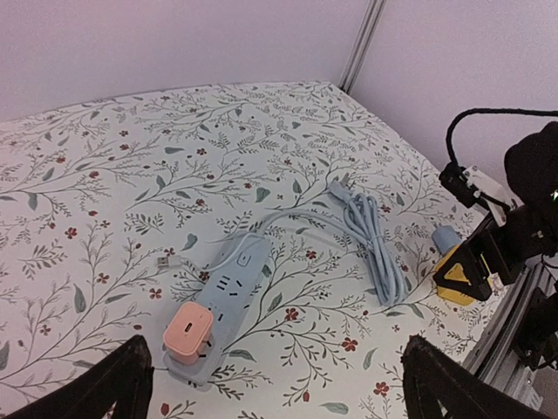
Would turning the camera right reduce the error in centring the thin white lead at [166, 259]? no
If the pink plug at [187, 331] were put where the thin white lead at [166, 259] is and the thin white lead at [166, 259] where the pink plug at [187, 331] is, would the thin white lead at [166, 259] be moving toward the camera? yes
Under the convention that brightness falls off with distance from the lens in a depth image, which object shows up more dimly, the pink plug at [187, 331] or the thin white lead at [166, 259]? the thin white lead
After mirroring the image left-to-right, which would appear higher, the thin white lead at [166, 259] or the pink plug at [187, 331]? the thin white lead
